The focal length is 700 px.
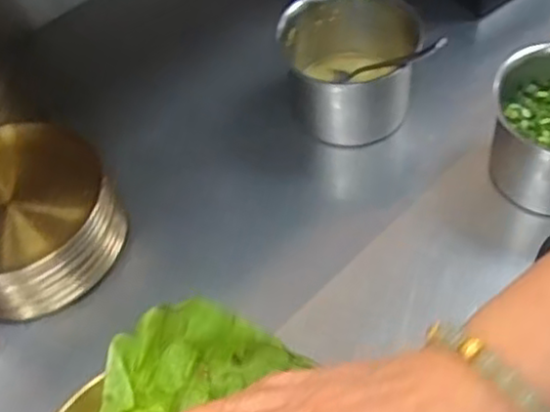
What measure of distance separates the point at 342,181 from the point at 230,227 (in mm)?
125

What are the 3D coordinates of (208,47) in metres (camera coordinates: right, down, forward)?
(-0.088, -0.217, 0.983)

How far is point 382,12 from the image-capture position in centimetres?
70.9

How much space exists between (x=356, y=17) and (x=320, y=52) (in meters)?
0.056

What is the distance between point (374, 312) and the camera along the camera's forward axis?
0.596m

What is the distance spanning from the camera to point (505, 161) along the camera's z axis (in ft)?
2.052

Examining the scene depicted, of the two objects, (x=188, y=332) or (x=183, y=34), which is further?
(x=183, y=34)

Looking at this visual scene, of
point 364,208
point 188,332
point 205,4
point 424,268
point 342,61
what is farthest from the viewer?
point 205,4

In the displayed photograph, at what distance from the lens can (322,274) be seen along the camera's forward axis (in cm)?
63.0

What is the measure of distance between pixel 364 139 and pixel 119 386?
42.2 cm

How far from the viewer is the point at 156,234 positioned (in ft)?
2.152

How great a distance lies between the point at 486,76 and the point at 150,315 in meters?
0.525

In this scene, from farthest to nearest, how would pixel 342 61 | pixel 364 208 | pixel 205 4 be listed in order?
pixel 205 4 > pixel 342 61 > pixel 364 208

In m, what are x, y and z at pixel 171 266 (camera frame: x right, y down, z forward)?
(-0.090, 0.054, 0.632)

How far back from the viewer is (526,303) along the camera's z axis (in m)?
0.275

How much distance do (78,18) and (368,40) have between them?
39.7 cm

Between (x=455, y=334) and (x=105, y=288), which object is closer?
(x=455, y=334)

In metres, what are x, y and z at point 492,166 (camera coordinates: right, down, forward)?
(0.206, -0.037, 0.645)

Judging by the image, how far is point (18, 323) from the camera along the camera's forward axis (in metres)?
0.625

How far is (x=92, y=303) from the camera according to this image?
0.634 m

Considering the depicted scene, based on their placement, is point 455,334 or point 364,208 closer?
point 455,334

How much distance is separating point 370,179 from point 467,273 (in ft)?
0.473

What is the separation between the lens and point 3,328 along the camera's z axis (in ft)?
2.047
